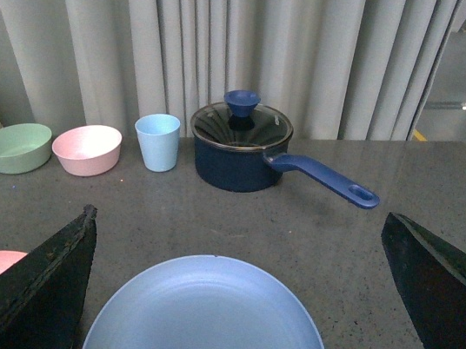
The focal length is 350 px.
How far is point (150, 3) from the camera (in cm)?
56.8
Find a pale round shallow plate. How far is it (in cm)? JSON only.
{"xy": [199, 301], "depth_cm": 37.8}
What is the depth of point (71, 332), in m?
0.086
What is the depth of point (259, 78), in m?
0.690
